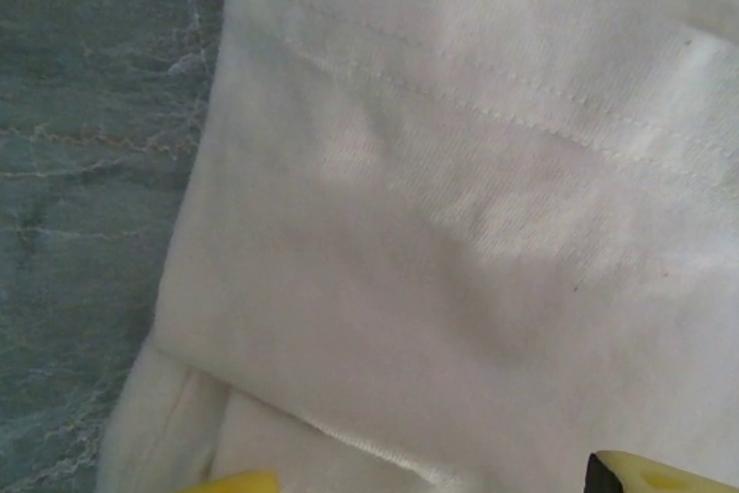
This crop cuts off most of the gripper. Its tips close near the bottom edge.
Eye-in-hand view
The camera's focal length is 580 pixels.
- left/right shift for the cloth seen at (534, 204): right by 0.8 inches
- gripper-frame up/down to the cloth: up by 1.3 inches
